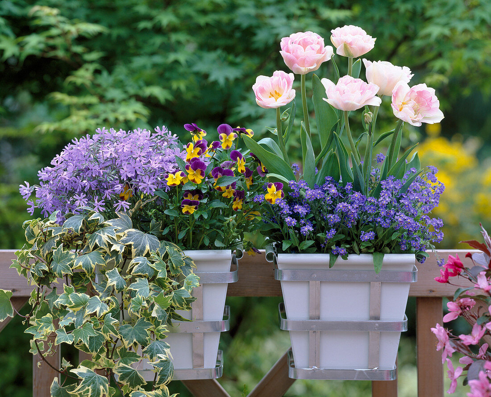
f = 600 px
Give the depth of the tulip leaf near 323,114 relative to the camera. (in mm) It's about 940 millimetres away.
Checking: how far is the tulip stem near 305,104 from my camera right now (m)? It's roughly 0.917 metres from the lens.
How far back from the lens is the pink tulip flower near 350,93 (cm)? 81.7 centimetres.
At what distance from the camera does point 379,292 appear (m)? Around 0.866 metres.
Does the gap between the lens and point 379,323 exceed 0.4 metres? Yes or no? yes
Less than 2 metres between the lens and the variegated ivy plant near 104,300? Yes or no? yes
